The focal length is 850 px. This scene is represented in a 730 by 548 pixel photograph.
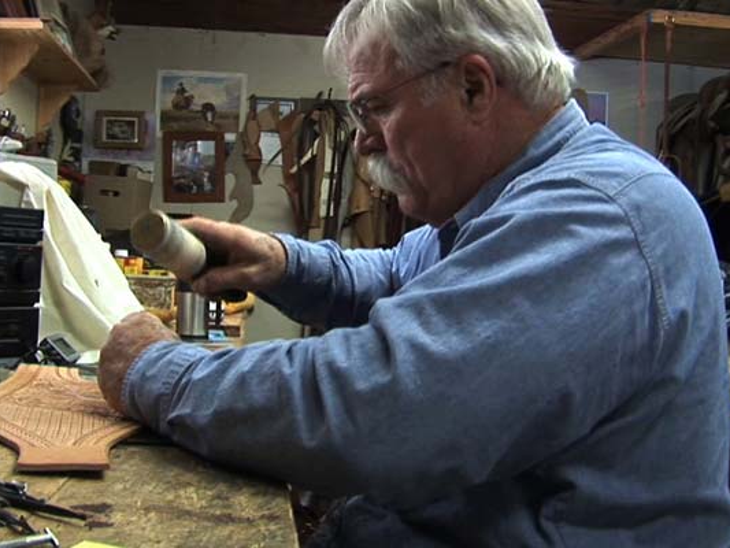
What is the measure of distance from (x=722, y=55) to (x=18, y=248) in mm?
4170

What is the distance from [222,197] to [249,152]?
1.00ft

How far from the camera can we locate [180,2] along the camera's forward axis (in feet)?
14.3

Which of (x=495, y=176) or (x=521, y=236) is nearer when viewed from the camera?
(x=521, y=236)

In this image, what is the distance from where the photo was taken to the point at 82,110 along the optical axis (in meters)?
4.60

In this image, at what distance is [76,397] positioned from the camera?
3.80ft

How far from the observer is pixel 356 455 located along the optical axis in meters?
0.79

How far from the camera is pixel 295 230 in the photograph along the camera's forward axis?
15.7 ft

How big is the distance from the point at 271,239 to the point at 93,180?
2.92 metres

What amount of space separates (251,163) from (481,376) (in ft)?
13.6

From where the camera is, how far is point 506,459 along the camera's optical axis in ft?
2.68

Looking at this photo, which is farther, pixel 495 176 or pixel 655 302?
pixel 495 176

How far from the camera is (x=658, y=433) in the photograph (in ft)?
2.90

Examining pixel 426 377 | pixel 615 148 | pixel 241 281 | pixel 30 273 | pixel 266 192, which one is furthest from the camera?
pixel 266 192

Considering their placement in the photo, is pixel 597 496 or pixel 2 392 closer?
pixel 597 496

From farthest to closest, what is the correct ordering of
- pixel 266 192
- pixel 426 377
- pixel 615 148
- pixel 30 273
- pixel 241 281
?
pixel 266 192 > pixel 30 273 > pixel 241 281 > pixel 615 148 > pixel 426 377

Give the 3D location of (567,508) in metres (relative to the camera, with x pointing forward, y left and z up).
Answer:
(0.86, -0.20, -0.23)

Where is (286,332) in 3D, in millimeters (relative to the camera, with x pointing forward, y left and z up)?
(4844, 448, -333)

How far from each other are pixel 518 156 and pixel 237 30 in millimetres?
4013

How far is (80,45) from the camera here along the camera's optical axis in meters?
3.87

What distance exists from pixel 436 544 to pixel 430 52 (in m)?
0.57

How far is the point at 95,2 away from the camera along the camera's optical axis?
4.32 m

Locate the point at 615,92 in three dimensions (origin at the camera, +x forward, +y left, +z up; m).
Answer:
(5.16, -1.50, 1.09)
